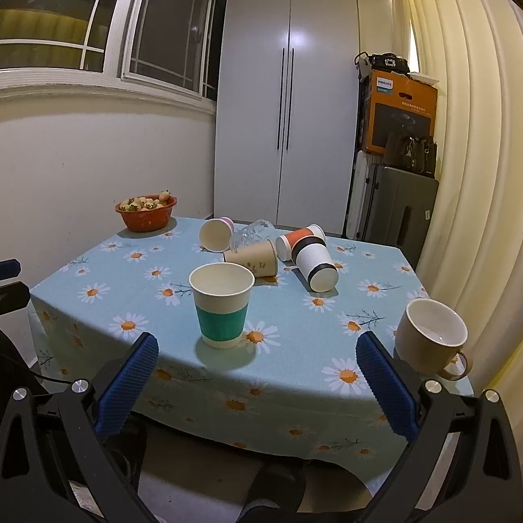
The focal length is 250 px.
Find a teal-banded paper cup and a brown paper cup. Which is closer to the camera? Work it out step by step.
Teal-banded paper cup: pixel (221, 287), depth ≈ 31.1 cm
Brown paper cup: pixel (259, 256), depth ≈ 42.8 cm
Comparison: 31.1 < 42.8
Closer: teal-banded paper cup
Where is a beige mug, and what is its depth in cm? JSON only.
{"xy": [435, 345], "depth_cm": 21.8}
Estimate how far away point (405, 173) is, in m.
1.021
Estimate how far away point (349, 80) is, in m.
1.241
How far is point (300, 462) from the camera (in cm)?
46.2
